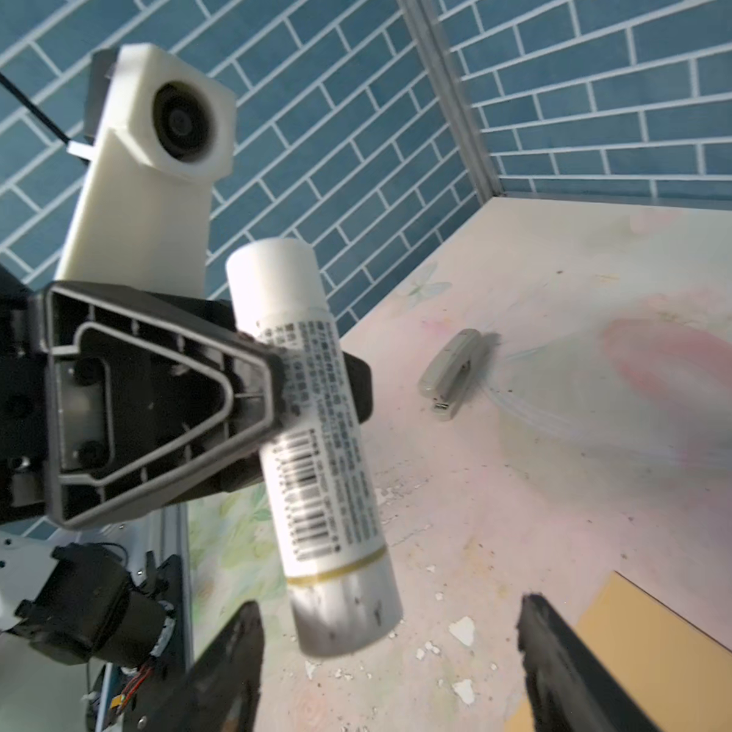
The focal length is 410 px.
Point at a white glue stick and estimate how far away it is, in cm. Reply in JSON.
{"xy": [321, 456], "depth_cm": 9.2}
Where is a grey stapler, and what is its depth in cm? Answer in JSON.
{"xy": [452, 374], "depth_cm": 44.9}
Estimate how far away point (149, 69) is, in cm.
12.7
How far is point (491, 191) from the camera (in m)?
0.778
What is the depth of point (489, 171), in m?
0.760
